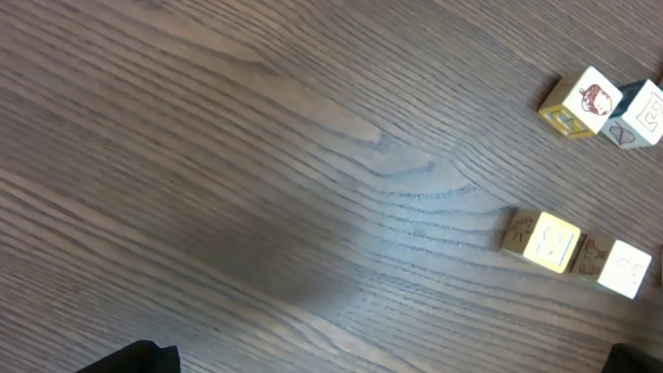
<question>For the yellow cube seen at (542, 237), is its width over 0.08m?</question>
<answer>no</answer>
